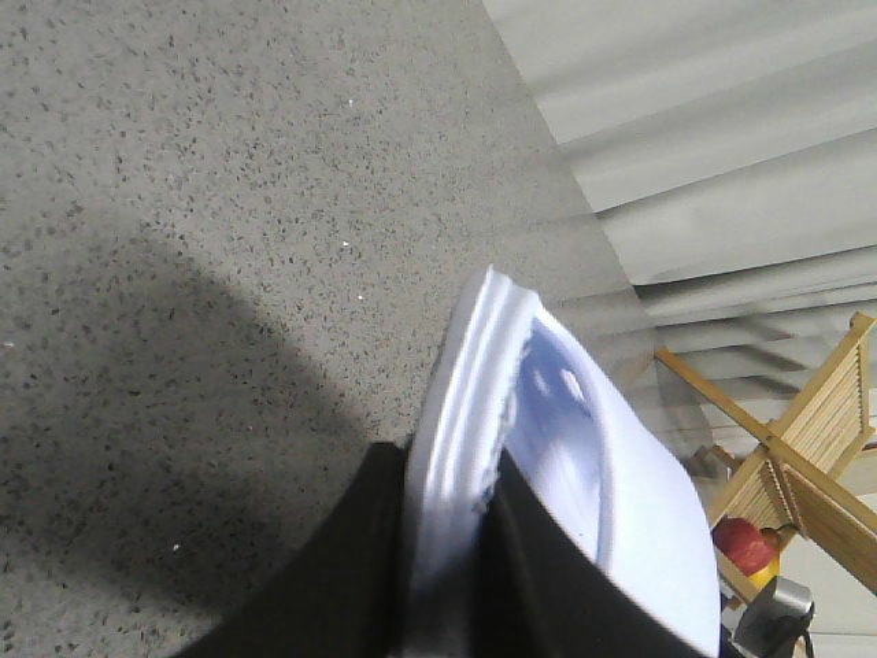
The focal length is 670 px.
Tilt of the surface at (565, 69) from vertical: 7 degrees
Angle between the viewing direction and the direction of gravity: 63 degrees
